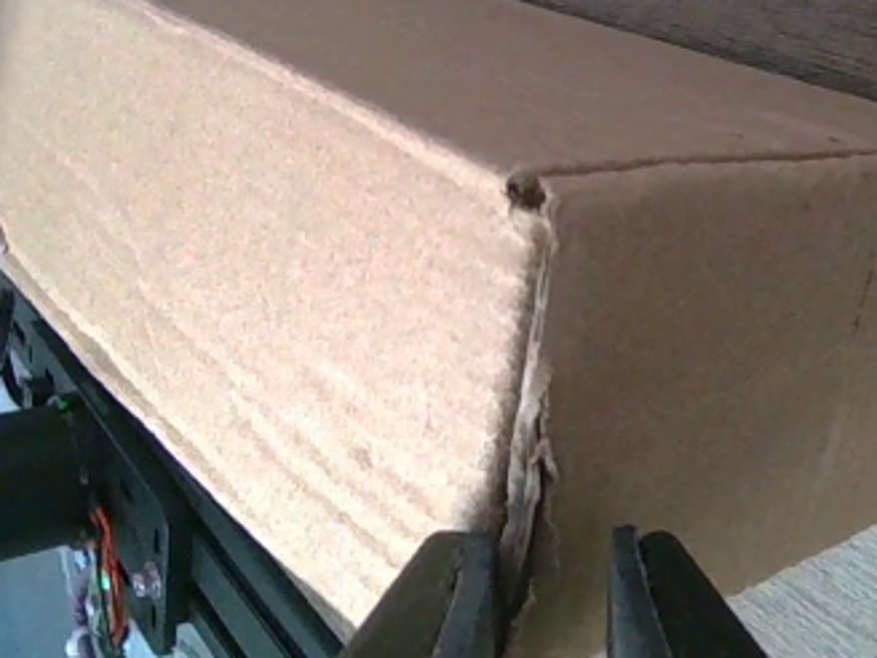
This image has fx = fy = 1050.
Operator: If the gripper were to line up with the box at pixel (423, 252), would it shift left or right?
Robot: left
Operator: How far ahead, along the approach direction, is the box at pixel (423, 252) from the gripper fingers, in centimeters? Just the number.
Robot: 1.3
